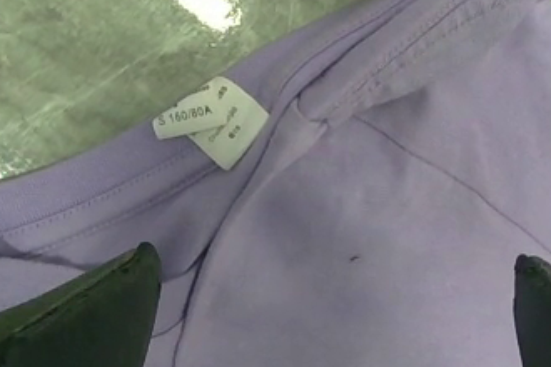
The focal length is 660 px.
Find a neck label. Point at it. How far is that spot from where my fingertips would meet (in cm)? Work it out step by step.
Where the fingertips would meet: at (334, 267), depth ≈ 14.9 cm
Neck label: at (209, 119), depth ≈ 22.2 cm
Ahead = object depth - fingertip depth = 22.2 - 14.9 = 7.3 cm
Right of the fingertips ≈ -4.5 cm
Down from the fingertips ≈ -4.2 cm
Distance = √(ahead² + right² + down²) = √(7.3² + (-4.5)² + (-4.2)²) = 9.5 cm
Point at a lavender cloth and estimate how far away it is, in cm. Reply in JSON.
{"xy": [496, 169], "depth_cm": 25.7}
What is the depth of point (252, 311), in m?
0.235
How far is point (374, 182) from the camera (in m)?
0.245
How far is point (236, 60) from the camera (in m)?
0.222
